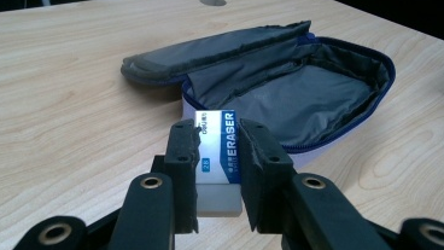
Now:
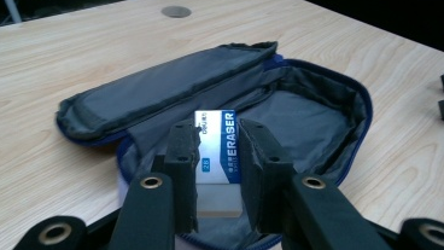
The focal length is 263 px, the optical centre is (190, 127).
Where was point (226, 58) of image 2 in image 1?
[265, 32]
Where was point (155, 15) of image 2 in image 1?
[194, 3]
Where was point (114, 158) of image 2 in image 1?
[170, 104]
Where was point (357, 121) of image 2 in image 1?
[380, 85]
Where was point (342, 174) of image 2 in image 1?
[367, 113]
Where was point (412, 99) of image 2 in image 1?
[430, 81]
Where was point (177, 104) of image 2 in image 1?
[227, 61]
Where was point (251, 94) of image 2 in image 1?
[285, 64]
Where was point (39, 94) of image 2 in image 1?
[102, 55]
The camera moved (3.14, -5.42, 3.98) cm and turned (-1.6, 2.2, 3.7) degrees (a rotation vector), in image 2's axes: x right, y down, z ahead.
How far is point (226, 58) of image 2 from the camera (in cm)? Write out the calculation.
Same point in image 1: (265, 32)
Lens distortion: small
Corrected for the turn = (265, 32) rotated by (1.6, -2.2, -3.7) degrees = (248, 20)
Shift in y = 20 - 58 = -38 px
Pixels from centre = 20 - 127 = -107 px
Depth = (focal length * move down - pixels from centre * move ahead) / shift = (263 * (-5.42) - (-107) * 3.98) / (-38) = (-1425.46 - (-425.86)) / (-38) = -999.6 / (-38) = 26.3 cm
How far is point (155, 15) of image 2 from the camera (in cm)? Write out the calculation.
Same point in image 1: (194, 3)
Lens distortion: small
Corrected for the turn = (194, 3) rotated by (1.6, -2.2, -3.7) degrees = (176, -6)
Shift in x = 176 - 155 = 21 px
Pixels from centre = 176 - 190 = -14 px
Depth = (focal length * move right - pixels from centre * move ahead) / shift = (263 * 3.14 - (-14) * 3.98) / 21 = (825.82 - (-55.72)) / 21 = 881.54 / 21 = 42.0 cm
